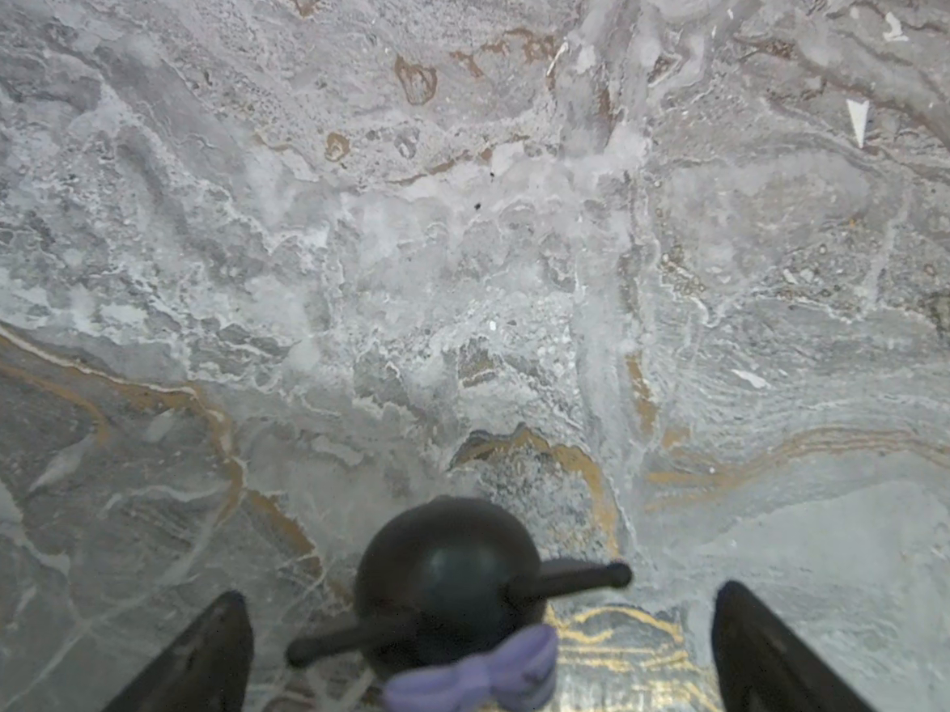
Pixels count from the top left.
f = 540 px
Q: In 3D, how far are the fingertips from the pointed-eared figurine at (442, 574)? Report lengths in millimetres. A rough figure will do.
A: roughly 12 millimetres
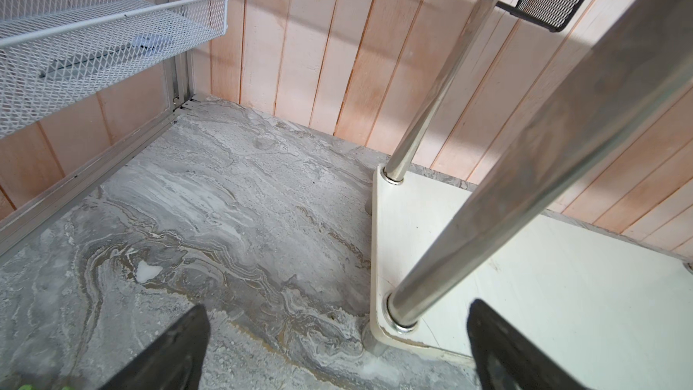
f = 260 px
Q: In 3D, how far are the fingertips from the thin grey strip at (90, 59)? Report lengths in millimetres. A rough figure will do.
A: roughly 259 millimetres
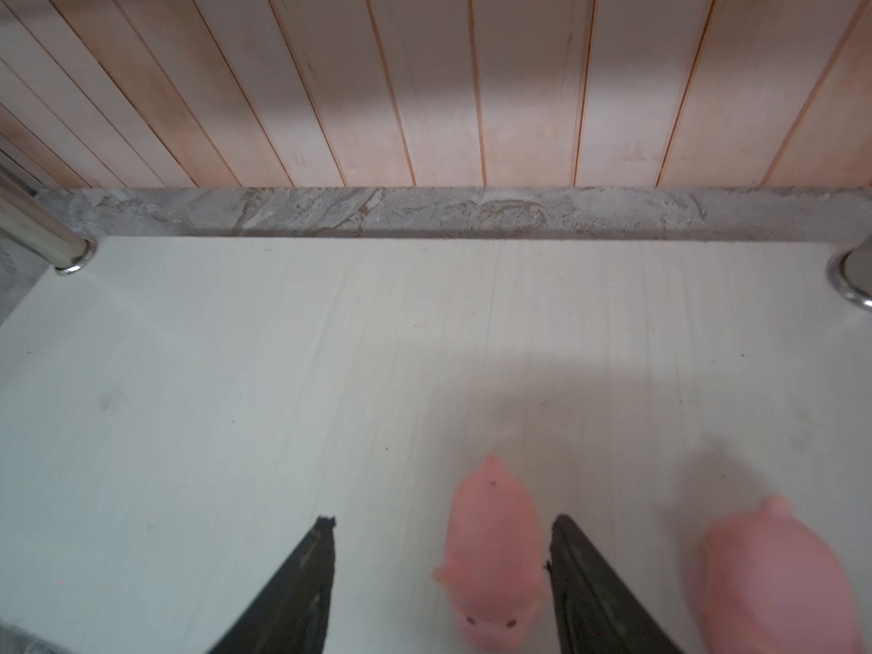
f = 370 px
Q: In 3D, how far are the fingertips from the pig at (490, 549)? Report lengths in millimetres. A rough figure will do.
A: roughly 24 millimetres
